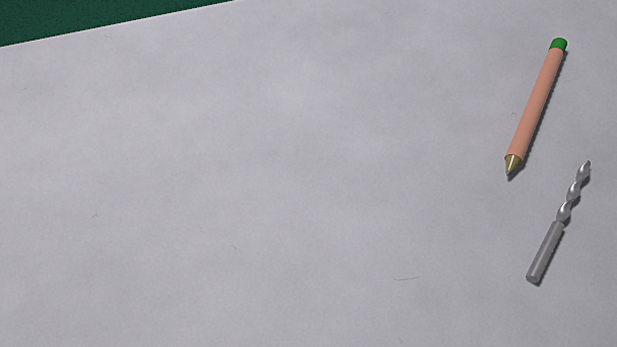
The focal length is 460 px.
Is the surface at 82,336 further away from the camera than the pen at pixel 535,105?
no
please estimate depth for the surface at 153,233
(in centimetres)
25cm
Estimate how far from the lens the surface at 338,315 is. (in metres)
0.23m
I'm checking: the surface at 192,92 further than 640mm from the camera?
no
